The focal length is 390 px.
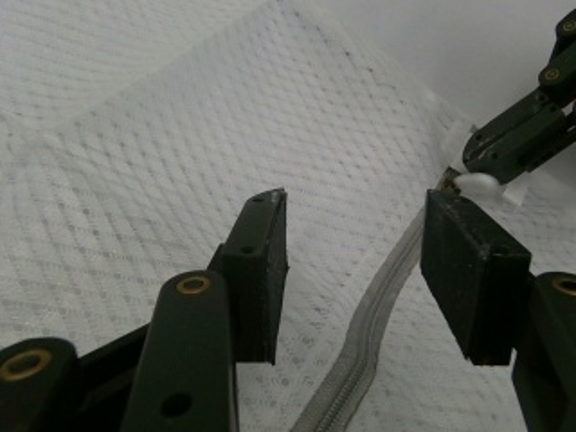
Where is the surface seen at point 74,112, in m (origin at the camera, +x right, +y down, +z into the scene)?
(-0.082, -0.040, 0.156)

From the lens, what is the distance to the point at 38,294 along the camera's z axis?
0.427 feet

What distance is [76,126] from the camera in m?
0.15

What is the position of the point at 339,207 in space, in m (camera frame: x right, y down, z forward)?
(0.022, -0.003, 0.166)

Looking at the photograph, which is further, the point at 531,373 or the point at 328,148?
the point at 328,148

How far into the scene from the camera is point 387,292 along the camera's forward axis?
156 millimetres

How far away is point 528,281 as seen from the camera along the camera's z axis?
71 millimetres

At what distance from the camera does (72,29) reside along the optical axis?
171 mm

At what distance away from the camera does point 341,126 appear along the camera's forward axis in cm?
18.2

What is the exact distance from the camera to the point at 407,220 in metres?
0.17

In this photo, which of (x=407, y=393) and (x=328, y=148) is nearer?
(x=407, y=393)

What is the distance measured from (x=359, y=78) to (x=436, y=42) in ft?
0.21

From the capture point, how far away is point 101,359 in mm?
69

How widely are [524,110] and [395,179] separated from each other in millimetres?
63

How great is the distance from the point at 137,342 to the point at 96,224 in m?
0.08

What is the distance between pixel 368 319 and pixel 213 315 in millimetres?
98

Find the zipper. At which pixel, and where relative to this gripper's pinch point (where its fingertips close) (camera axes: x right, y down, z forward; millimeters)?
[377,315], offset (17, 37, 41)
